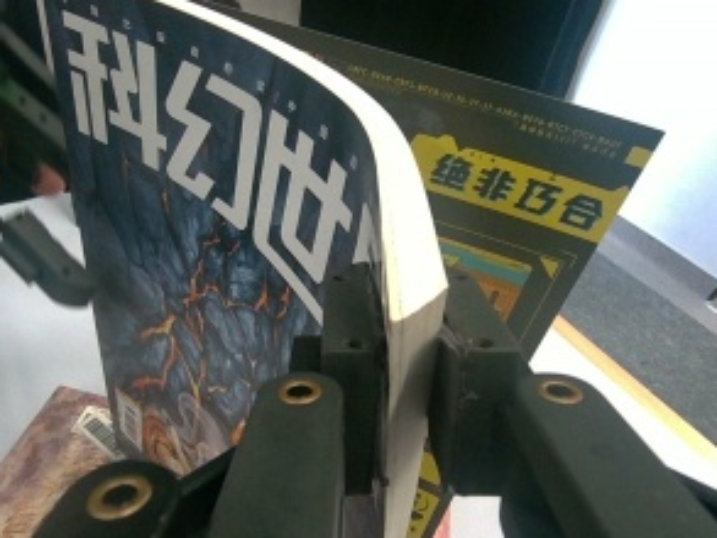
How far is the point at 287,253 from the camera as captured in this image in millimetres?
149

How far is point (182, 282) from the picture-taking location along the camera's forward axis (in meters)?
0.19

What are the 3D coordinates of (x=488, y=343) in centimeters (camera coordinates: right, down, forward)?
(1.8, 1.1, 7.6)

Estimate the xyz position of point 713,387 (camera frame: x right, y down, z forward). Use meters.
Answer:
(0.931, 0.312, 1.399)

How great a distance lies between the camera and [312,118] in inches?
4.54

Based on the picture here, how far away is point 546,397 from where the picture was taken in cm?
6.8

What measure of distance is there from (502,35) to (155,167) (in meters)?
1.40

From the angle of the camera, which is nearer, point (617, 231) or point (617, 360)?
point (617, 360)

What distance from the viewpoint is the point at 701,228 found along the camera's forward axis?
1.63 m

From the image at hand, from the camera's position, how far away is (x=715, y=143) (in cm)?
152.8

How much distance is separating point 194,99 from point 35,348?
0.32 m

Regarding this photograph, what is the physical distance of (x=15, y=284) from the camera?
42.9 cm

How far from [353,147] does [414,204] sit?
22 mm

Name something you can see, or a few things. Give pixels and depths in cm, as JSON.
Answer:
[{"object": "magazine", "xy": [211, 228], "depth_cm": 17.0}]

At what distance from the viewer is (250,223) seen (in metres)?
0.16

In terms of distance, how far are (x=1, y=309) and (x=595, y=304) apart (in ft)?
5.01

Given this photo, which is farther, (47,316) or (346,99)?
(47,316)

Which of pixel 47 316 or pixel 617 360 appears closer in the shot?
pixel 47 316
